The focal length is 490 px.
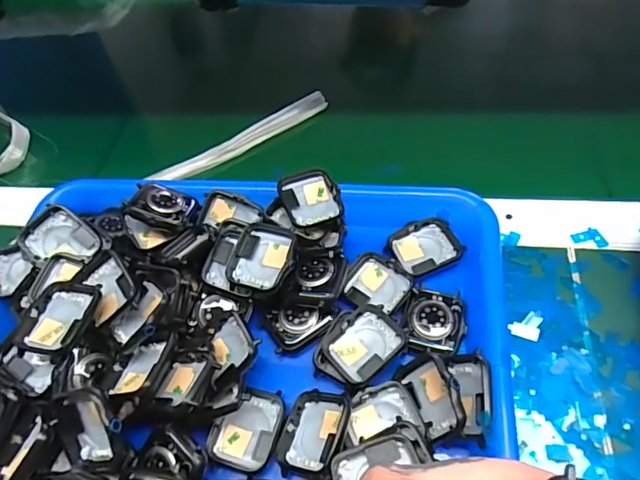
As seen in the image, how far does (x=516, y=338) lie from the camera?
0.29 meters

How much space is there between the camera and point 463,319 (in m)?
0.29

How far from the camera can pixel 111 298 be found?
0.29 metres

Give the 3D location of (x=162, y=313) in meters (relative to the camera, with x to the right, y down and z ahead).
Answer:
(-0.090, 0.042, 0.277)

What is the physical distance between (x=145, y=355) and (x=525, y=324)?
23.0cm

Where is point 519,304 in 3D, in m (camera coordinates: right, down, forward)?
(0.126, 0.041, 0.307)

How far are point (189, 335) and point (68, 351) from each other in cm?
6.5

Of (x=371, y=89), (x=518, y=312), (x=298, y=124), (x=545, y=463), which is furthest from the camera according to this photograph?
(x=371, y=89)

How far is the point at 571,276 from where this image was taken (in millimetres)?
316

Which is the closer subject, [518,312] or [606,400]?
[606,400]

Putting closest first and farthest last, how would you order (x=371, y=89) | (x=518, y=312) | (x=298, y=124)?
(x=518, y=312), (x=298, y=124), (x=371, y=89)

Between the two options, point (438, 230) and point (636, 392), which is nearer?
point (636, 392)

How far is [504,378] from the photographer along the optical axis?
0.26 m

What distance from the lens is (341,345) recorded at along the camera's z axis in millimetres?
292

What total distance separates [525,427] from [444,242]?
4.81 inches

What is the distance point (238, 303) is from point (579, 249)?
0.23 metres

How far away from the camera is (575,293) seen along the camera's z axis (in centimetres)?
30.9

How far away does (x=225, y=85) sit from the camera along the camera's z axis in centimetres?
246.6

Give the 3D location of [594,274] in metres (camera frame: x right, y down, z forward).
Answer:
(0.178, 0.022, 0.315)

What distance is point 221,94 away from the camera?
2.50 m

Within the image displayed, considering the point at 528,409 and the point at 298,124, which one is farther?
the point at 298,124

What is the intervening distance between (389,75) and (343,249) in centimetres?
89.0

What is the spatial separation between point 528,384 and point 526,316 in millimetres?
41
